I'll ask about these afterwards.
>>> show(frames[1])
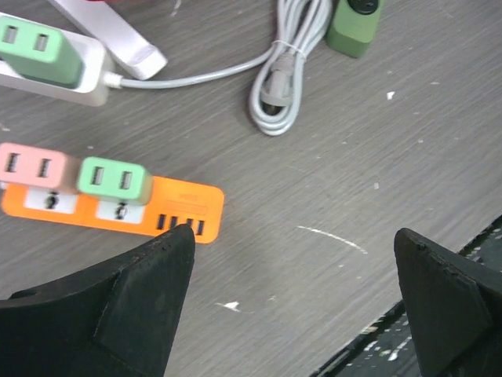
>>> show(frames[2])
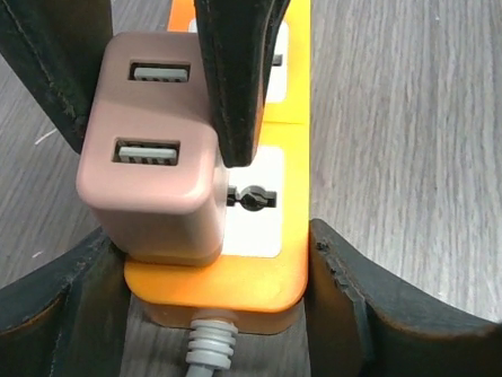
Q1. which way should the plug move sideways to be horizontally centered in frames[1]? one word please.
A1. right

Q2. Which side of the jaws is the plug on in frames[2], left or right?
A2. left

